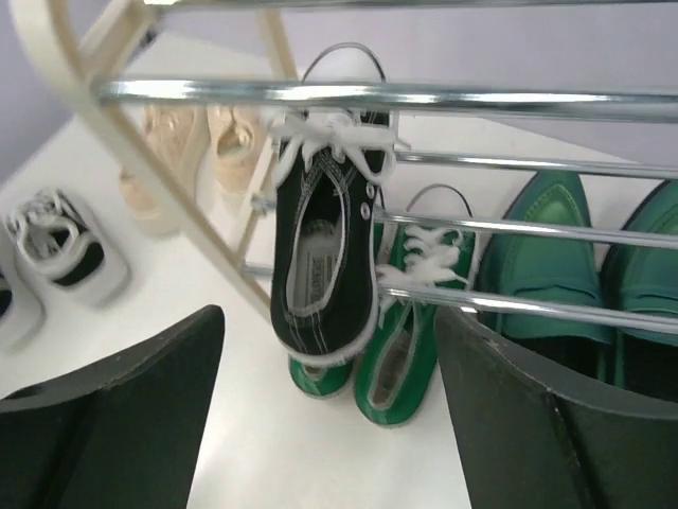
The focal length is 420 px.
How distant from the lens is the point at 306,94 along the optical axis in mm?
145

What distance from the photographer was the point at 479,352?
10.5cm

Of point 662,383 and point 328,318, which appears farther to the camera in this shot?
point 662,383

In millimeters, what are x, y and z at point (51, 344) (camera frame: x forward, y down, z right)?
(512, 107, -359)

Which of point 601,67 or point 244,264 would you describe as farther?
point 601,67

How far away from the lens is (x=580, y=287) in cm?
34.8

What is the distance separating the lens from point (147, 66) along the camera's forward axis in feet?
2.48

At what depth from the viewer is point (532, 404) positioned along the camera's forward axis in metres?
0.08

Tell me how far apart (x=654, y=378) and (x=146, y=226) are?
0.57 m

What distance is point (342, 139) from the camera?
0.23 m

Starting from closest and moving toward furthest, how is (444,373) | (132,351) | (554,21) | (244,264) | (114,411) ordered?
(114,411), (132,351), (444,373), (244,264), (554,21)

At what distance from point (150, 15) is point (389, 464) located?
39.7 cm

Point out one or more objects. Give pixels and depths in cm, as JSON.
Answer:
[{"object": "green sneakers", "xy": [397, 339], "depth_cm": 36.2}]

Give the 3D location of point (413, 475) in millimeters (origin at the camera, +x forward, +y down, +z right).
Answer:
(389, 205, 71)

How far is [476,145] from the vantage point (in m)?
0.56

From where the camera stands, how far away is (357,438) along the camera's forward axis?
1.348 ft

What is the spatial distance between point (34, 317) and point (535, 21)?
686mm

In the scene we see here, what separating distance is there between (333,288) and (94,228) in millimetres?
467
